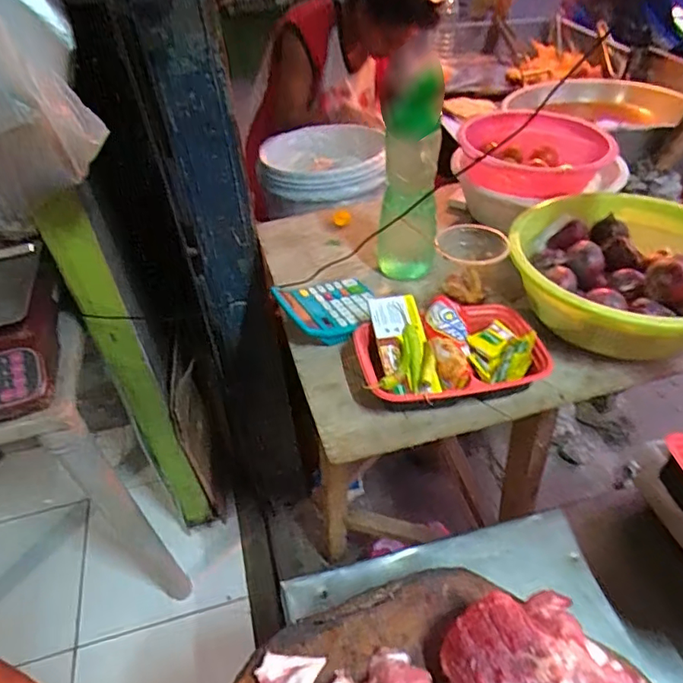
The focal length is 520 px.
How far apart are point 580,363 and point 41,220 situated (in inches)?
29.24

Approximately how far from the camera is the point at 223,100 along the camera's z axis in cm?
81.3

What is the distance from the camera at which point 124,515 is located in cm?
97.9

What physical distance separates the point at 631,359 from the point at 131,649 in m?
1.173

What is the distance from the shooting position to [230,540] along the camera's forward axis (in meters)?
1.348

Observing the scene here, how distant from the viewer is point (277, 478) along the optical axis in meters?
1.339

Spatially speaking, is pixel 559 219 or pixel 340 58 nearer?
pixel 559 219

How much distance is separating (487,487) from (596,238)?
3.319 ft

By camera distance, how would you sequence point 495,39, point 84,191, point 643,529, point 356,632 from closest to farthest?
point 356,632 → point 643,529 → point 84,191 → point 495,39

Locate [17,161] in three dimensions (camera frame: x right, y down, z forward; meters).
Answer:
(-0.390, -0.216, 0.626)

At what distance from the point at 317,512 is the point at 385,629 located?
104.0 centimetres

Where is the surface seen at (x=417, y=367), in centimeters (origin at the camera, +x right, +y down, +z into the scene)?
(8.8, 3.0, 60.2)

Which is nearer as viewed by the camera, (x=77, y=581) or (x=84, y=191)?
(x=84, y=191)

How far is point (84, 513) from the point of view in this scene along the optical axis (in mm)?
1360

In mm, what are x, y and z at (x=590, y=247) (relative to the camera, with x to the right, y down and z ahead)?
(327, -123, 682)

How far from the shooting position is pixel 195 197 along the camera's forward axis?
828mm

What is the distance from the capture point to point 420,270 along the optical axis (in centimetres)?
80.2

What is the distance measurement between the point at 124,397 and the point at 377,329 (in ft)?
2.108

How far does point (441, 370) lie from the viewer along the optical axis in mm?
608

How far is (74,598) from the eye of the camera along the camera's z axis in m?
1.225

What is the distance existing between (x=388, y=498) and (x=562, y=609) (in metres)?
1.129

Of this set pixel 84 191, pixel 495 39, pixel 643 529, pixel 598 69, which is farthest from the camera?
pixel 495 39

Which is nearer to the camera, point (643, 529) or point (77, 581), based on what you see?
point (643, 529)
